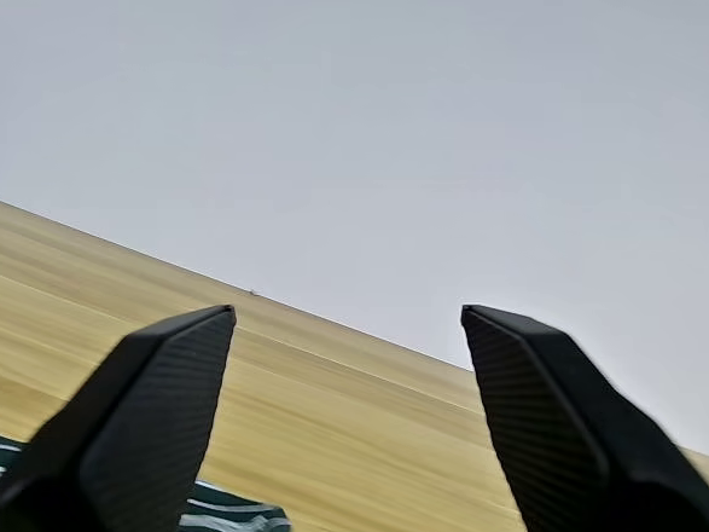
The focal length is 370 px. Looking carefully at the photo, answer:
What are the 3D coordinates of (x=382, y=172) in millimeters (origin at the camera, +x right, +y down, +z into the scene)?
(49, -167, 661)

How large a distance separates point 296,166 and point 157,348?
65.2 cm

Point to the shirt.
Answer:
(224, 531)

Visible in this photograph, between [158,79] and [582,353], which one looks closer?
[582,353]

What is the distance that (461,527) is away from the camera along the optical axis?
33.3 centimetres

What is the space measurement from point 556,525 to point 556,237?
26.89 inches

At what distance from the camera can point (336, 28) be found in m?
0.616

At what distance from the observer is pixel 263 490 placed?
0.986 feet

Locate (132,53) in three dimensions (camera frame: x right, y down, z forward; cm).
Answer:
(-40.3, -38.4, 67.3)

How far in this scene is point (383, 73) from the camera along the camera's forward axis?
62.7 centimetres

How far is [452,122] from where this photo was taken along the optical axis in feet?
2.100

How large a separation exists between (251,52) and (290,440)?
0.618 m

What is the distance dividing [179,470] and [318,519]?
27.1 centimetres

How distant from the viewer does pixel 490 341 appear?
8.3 centimetres

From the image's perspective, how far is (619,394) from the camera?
2.37 inches

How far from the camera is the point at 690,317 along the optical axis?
2.164ft

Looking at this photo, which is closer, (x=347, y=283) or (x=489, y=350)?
(x=489, y=350)

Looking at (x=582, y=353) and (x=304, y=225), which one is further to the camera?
(x=304, y=225)
